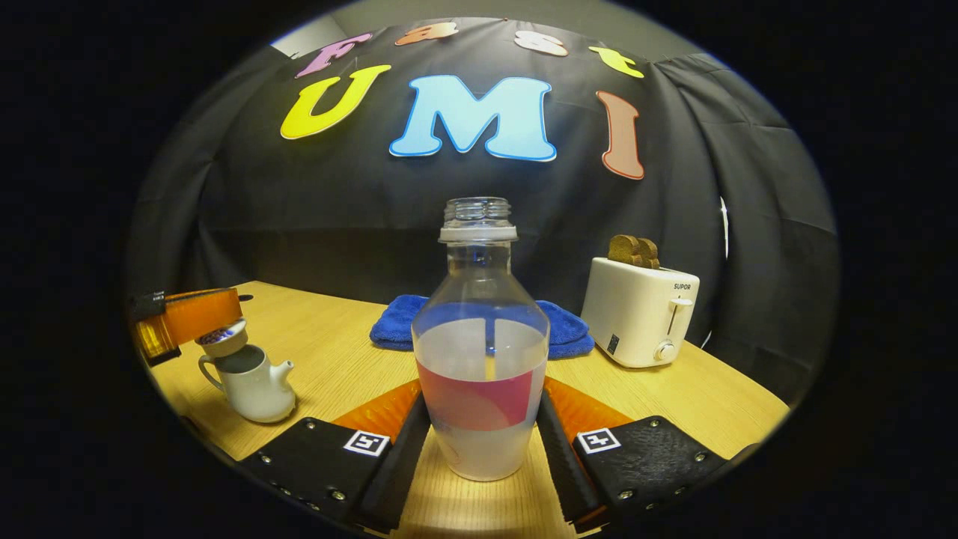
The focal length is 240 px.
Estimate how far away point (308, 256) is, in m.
0.443
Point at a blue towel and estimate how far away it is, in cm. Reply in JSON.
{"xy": [391, 335], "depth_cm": 29.1}
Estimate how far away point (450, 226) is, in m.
0.095
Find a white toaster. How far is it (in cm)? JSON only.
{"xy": [640, 298], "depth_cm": 24.6}
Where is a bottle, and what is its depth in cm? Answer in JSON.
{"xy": [480, 323], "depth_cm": 8.6}
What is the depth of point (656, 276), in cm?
22.9
